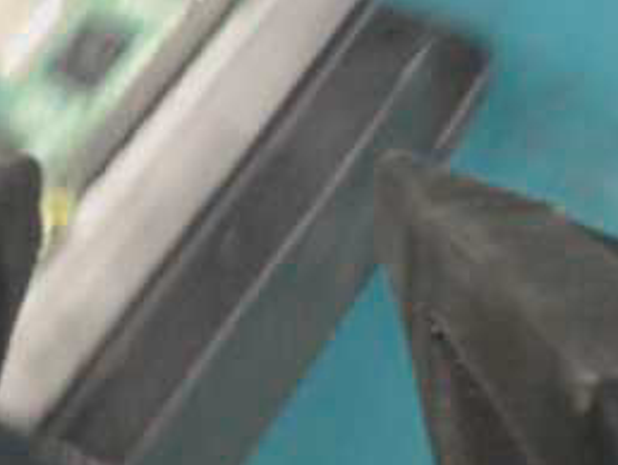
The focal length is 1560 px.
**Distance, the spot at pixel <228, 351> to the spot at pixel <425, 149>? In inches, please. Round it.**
About 3 in

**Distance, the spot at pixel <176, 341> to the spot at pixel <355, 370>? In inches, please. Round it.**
About 2 in

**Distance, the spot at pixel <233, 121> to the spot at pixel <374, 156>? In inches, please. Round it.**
About 1 in

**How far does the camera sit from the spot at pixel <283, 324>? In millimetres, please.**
About 259 mm

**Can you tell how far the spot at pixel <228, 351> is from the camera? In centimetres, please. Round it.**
About 24 cm

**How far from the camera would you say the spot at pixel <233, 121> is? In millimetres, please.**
About 248 mm

